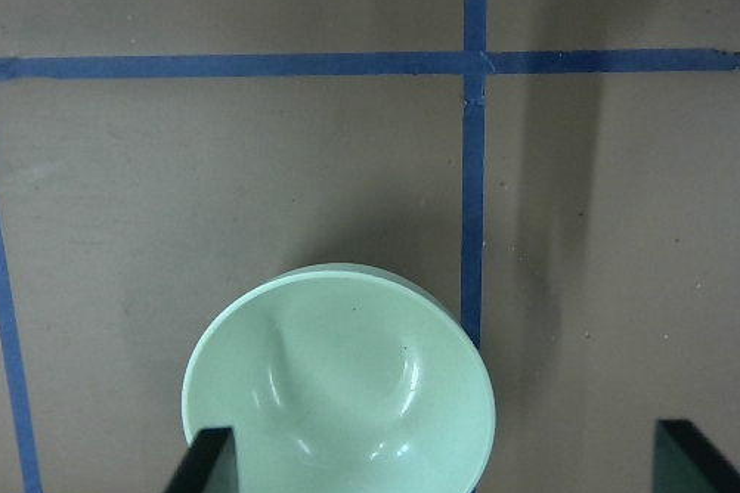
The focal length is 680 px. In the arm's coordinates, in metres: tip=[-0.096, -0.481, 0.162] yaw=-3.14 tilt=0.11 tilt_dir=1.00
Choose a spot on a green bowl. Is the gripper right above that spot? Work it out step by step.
Green bowl: at (352, 391)
Going straight down, the gripper lands at: (437, 247)
Offset right in the picture: about -0.044 m
Offset up in the picture: about -0.075 m
Picture right, in the arm's axes = (cos(yaw), sin(yaw)) = (cos(-3.14), sin(-3.14)) = (-1.000, -0.002)
Picture up, in the arm's axes = (-sin(yaw), cos(yaw)) = (0.002, -1.000)
Move = offset right * picture right + offset up * picture up = -0.044 * (-1.000, -0.002) + (-0.075) * (0.002, -1.000) = (0.044, 0.075) m
Target = tip + move = (-0.096, -0.481) + (0.044, 0.075) = (-0.052, -0.406) m
Distance to move = sqrt(0.044^2 + 0.075^2) = 0.087 m
Lined up (within 0.02 m)? 0.087 >= 0.02, so no
